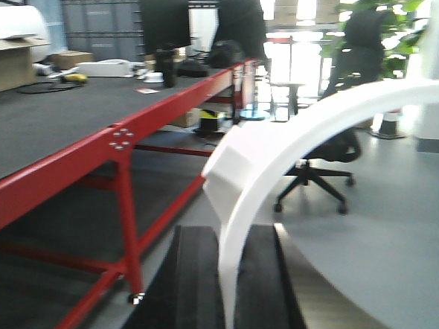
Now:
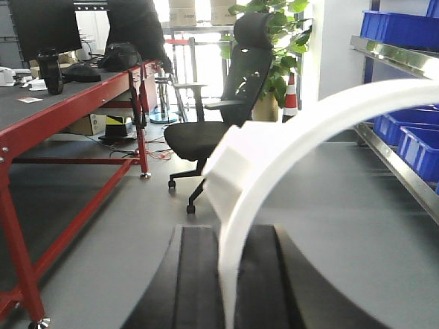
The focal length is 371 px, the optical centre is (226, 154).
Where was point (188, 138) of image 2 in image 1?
hidden
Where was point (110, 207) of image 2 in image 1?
[203, 196]
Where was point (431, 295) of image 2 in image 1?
out of view
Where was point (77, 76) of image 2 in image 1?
[187, 71]
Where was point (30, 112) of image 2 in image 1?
[150, 103]
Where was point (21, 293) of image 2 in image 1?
[125, 266]
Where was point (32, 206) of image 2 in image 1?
[135, 187]
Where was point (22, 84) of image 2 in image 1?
[138, 76]
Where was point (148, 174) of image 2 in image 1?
hidden
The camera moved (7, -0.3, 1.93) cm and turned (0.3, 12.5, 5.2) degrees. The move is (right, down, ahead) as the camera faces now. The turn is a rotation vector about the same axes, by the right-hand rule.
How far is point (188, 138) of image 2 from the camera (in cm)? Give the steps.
In image 1: hidden, so can't triangulate
Estimated depth ≈ 218.5 cm
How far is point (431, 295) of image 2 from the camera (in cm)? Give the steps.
In image 1: out of view, so can't triangulate
Estimated depth ≈ 153.9 cm
